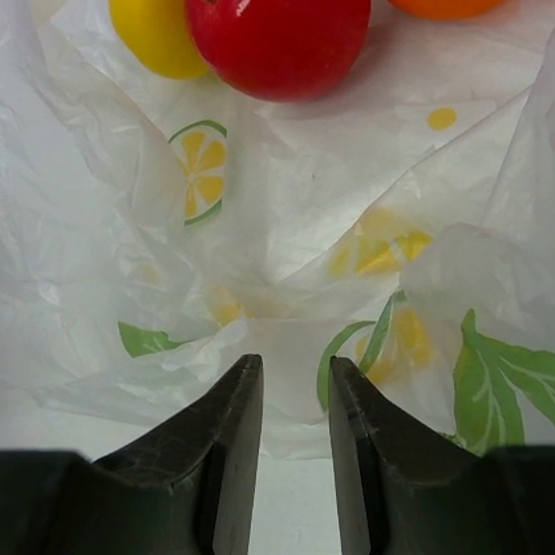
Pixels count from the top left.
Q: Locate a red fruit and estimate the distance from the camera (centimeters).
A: (275, 32), 20.6cm
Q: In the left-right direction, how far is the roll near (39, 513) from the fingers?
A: not in the image
